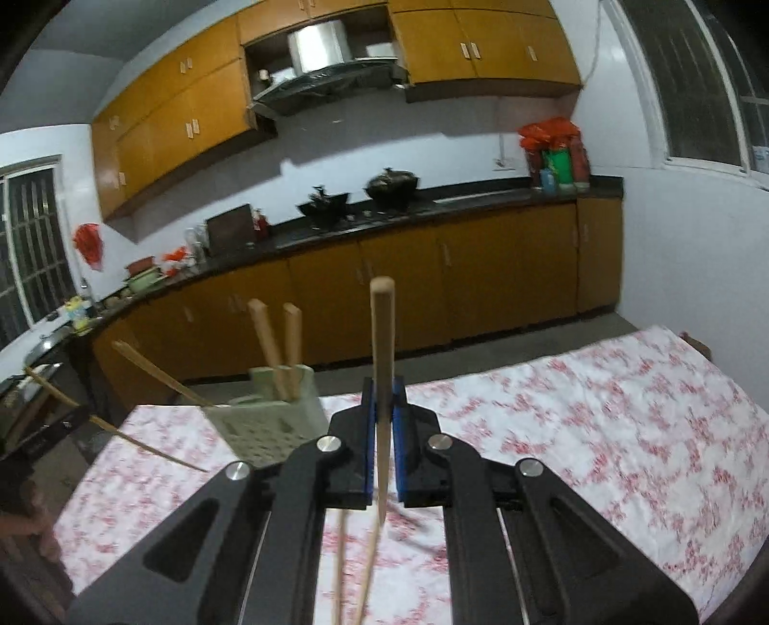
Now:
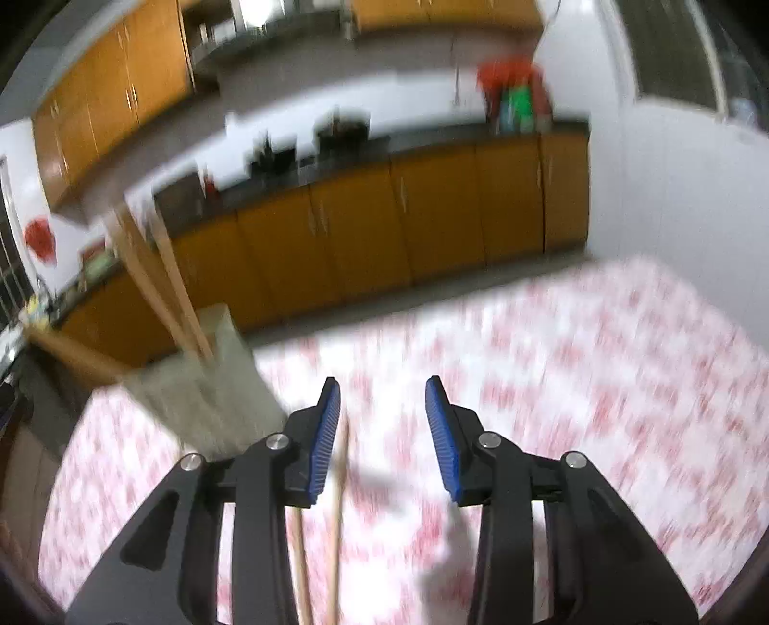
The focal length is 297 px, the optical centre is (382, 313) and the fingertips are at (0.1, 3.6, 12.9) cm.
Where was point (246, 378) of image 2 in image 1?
[317, 416]
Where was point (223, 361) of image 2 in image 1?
[303, 399]
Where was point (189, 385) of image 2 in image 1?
[269, 414]
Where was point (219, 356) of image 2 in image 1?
[301, 396]
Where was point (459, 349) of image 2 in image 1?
[487, 403]
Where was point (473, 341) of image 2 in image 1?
[500, 397]
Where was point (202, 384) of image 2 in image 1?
[281, 415]
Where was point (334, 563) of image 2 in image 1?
[367, 571]
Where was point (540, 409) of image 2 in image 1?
[549, 459]
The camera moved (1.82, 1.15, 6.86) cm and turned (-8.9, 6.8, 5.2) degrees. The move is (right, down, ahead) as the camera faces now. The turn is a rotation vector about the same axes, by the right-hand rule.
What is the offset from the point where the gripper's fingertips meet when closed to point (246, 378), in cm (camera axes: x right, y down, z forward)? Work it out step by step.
Match in image 1: (317, 416)
Lens distortion: too large to triangulate
Depth by eye ≈ 23.0 cm
Right of the camera ≈ -11.6 cm
Down from the camera ≈ 5.5 cm
From the fingertips = (right, down, depth) − fingertips = (-11.6, 5.5, 23.0) − (0.1, 3.6, 12.9) = (-11.7, 1.9, 10.1) cm
If I closed now, would that point be between the fingertips? no
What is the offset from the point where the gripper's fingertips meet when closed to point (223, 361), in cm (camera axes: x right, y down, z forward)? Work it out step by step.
Match in image 1: (303, 399)
Lens distortion: too large to triangulate
Depth by eye ≈ 19.6 cm
Right of the camera ≈ -11.9 cm
Down from the camera ≈ 3.5 cm
From the fingertips = (right, down, depth) − fingertips = (-11.9, 3.5, 19.6) − (0.1, 3.6, 12.9) = (-12.0, -0.1, 6.7) cm
If I closed now, would that point be between the fingertips? no
